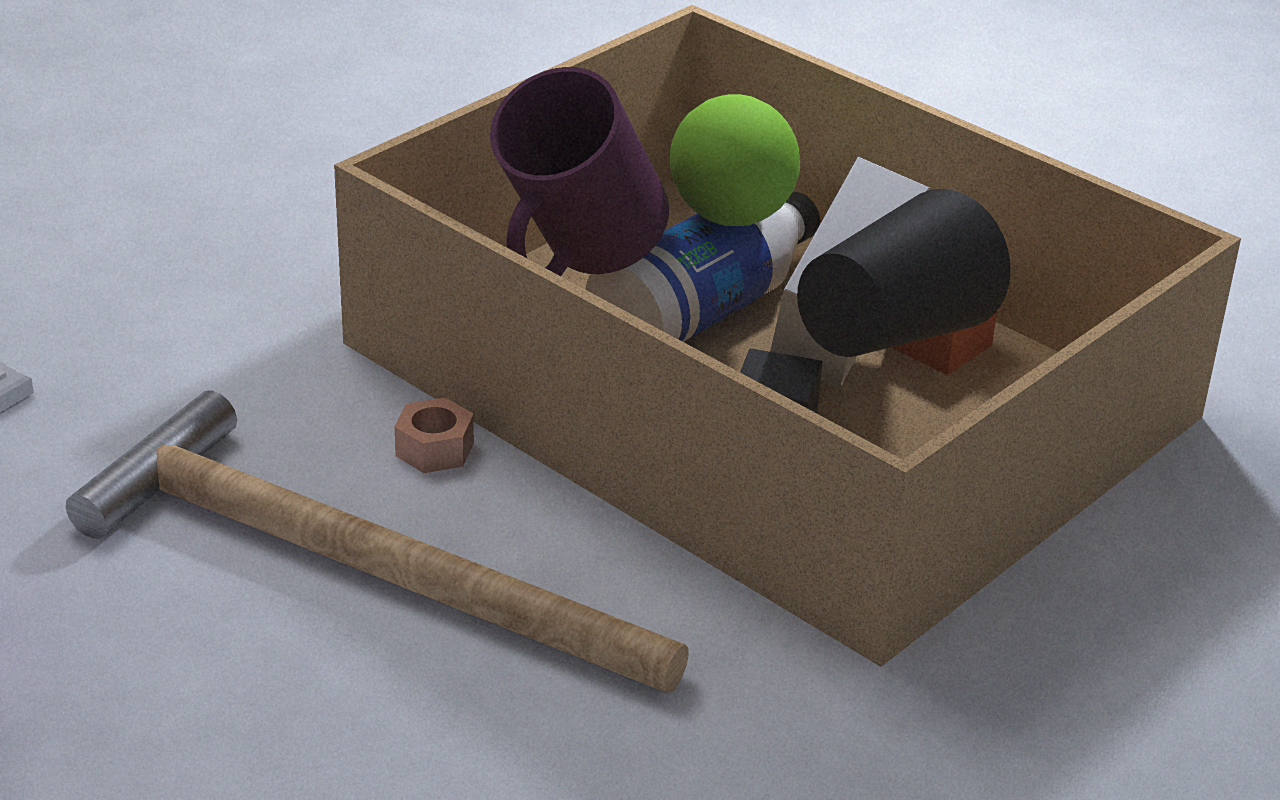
Operator: How far away from the viewer does the cup at (907, 276) sit? Answer in m. Roughly is fine.
Robot: 1.1m
Operator: Tell me the distance from the camera to the bottle at (708, 269). Answer in m. Roughly is fine.
Robot: 1.3m
Operator: Give me the depth of the mug at (590, 197). Answer in m. Roughly is fine.
Robot: 1.2m
Operator: I want to know how far the nut at (434, 435) is from the bottle at (708, 269). Answer in m. Roughly is fine.
Robot: 0.2m
Operator: From the mug at (590, 197), how far is the surface at (1036, 537)? Answer in m. Roughly is fine.
Robot: 0.3m
Operator: Of the surface at (1014, 731) and the surface at (905, 414), which lies nearer to the camera?
Robot: The surface at (1014, 731)
